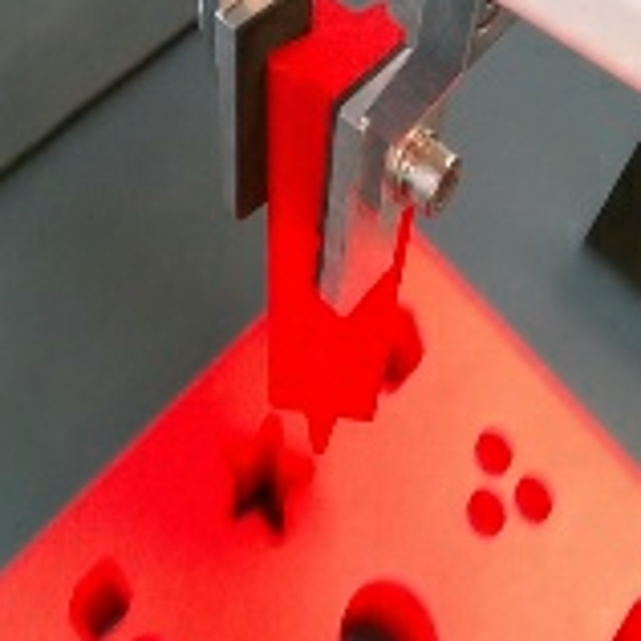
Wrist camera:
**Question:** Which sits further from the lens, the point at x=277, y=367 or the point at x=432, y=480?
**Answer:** The point at x=432, y=480.

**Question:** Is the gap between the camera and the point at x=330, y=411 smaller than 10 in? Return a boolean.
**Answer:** True

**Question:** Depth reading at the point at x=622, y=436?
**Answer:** 13 in.

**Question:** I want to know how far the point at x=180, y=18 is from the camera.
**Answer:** 16 in.

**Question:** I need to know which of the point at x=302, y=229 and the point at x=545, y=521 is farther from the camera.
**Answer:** The point at x=545, y=521.

